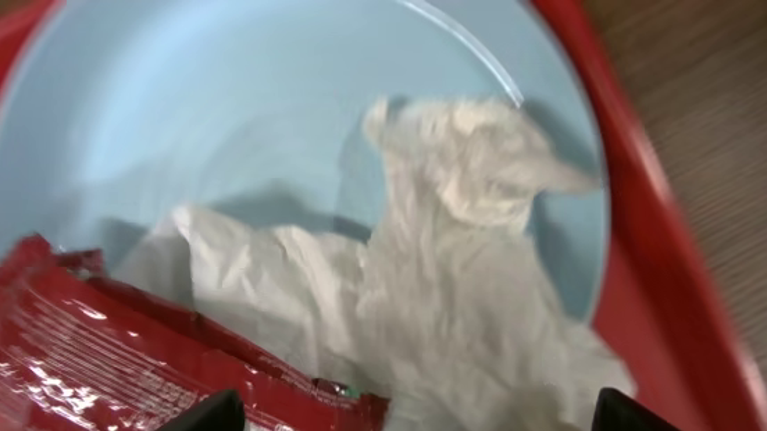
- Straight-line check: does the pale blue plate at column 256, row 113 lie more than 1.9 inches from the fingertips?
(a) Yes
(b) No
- a
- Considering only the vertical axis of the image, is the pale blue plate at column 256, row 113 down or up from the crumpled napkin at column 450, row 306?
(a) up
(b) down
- a
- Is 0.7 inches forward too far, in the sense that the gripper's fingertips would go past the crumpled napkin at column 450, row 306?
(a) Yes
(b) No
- b
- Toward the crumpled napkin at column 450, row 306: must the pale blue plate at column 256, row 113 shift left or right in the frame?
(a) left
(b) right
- b
